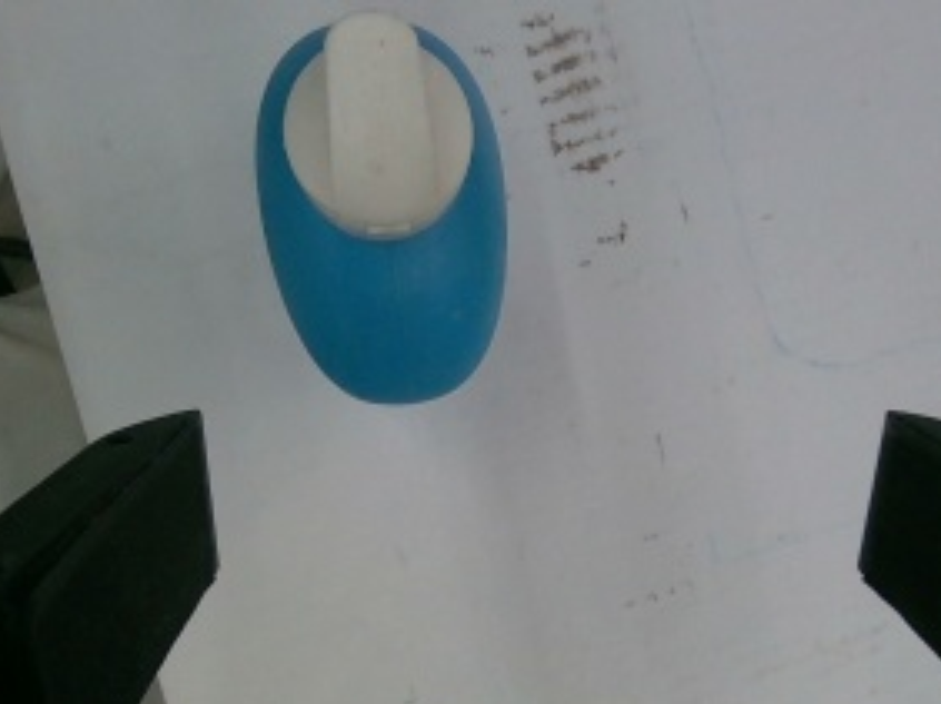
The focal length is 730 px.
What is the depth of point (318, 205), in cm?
13.0
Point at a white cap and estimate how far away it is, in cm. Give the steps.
Pixel: (378, 131)
Edges: (313, 56), (444, 208)
Apparent size = sqrt((444 - 313)**2 + (208 - 56)**2) = 201 px
Actual size ~ 3.3 cm
Depth = focal length * actual size / apparent size = 730 * 3.3 / 201 = 12.0 cm
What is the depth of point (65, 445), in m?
0.443
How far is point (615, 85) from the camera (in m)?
0.319
